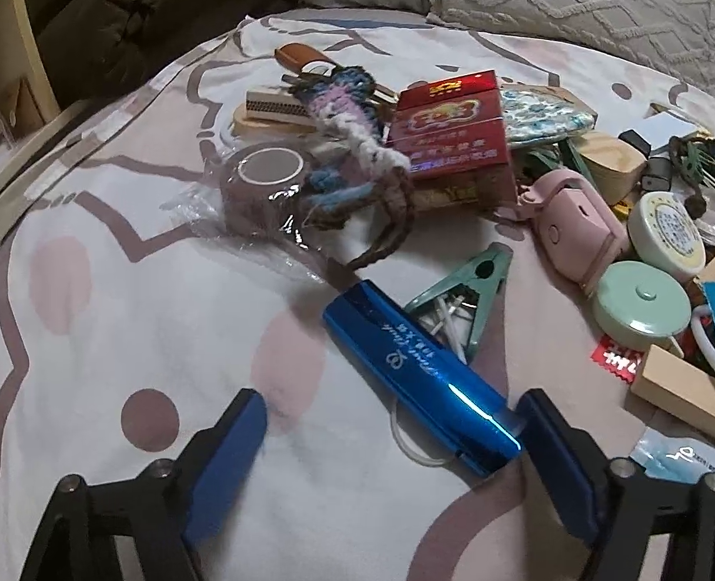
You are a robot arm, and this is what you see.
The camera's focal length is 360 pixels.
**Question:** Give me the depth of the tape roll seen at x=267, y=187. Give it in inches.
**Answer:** 5.6in

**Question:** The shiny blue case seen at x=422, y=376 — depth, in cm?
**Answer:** 10.6cm

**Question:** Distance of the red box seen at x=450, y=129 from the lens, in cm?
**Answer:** 13.9cm

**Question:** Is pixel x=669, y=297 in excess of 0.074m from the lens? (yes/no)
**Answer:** Yes

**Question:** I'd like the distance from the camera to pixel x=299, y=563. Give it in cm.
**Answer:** 7.9cm

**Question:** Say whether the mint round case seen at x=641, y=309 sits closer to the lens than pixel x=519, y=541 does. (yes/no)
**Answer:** No

